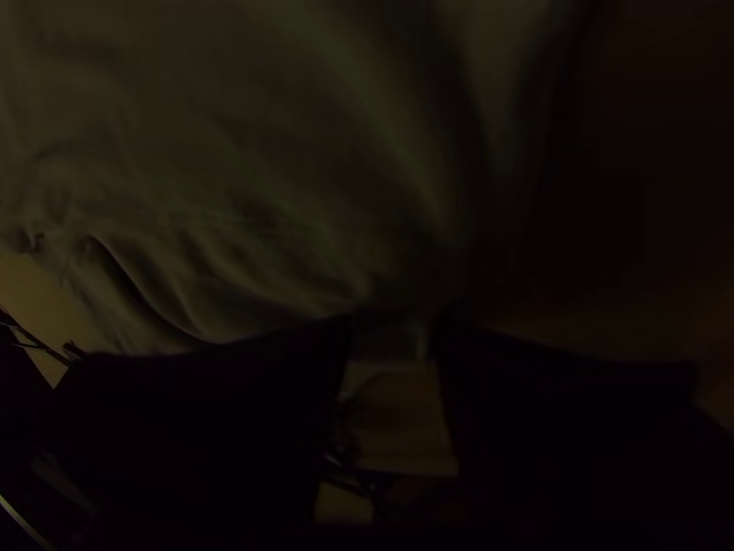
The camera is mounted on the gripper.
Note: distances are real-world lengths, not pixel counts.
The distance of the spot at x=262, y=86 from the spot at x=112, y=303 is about 12 centimeters.
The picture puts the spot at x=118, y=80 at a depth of 8 centimeters.
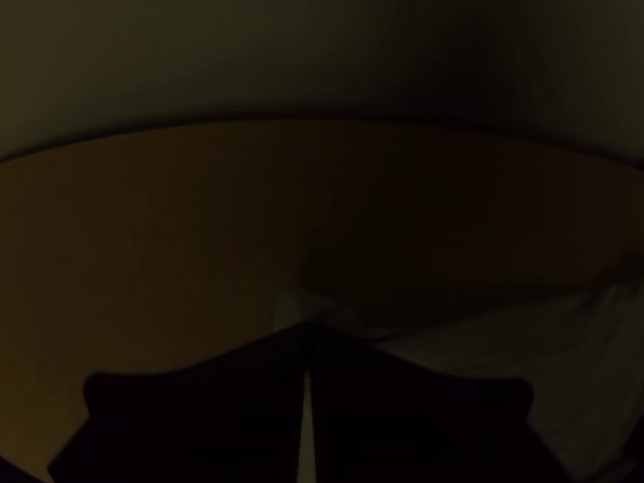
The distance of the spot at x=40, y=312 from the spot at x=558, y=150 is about 36 centimeters.
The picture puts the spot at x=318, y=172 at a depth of 16 centimeters.
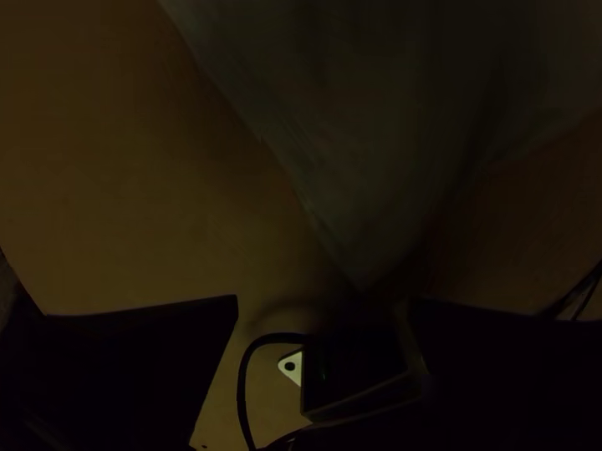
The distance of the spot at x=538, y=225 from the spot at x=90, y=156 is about 29 centimeters.
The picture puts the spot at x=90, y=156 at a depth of 14 centimeters.
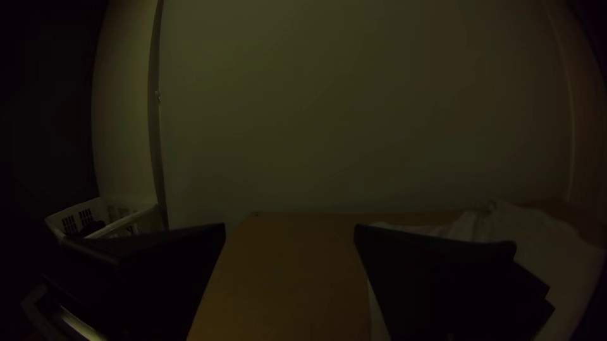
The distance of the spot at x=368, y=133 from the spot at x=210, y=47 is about 52 centimeters.
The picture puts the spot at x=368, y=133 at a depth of 53 centimeters.
